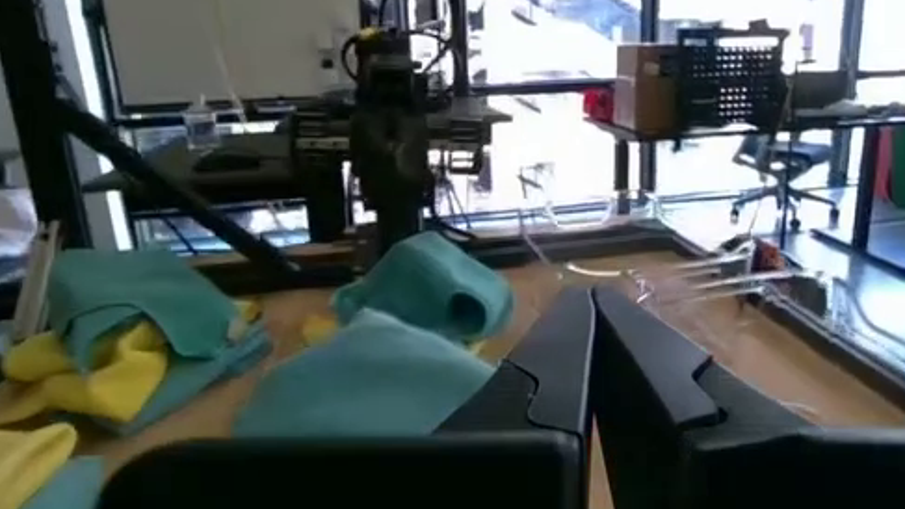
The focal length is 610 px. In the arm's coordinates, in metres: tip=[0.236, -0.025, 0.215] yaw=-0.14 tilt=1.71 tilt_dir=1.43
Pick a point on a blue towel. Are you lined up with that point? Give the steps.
Blue towel: at (430, 287)
Where the gripper would land if lowered straight down: below the picture
Error right in the picture ≈ -0.111 m
Error up in the picture ≈ 0.395 m
Picture right, in the arm's axes = (cos(yaw), sin(yaw)) = (cos(-0.14), sin(-0.14)) = (0.990, -0.140)
Picture up, in the arm's axes = (-sin(yaw), cos(yaw)) = (0.140, 0.990)
Move = error right × picture right + error up × picture up = -0.111 × (0.990, -0.140) + 0.395 × (0.140, 0.990) = (-0.055, 0.407) m
New position = tip + move = (0.236, -0.025) + (-0.055, 0.407) = (0.181, 0.382) m
Length of the move = √((-0.055)² + 0.407²) = 0.411 m
Lined up (within 0.02 m)? 0.411 ≥ 0.02, so no
